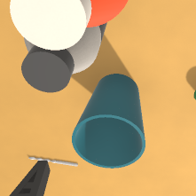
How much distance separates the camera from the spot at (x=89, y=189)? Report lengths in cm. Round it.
Roughly 49 centimeters.
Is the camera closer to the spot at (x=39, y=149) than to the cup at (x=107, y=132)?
No.
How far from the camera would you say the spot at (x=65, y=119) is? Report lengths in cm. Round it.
Close to 42 centimeters.
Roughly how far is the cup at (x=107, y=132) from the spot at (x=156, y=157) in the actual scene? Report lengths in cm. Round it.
Around 11 centimeters.
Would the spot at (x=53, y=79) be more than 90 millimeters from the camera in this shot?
Yes.
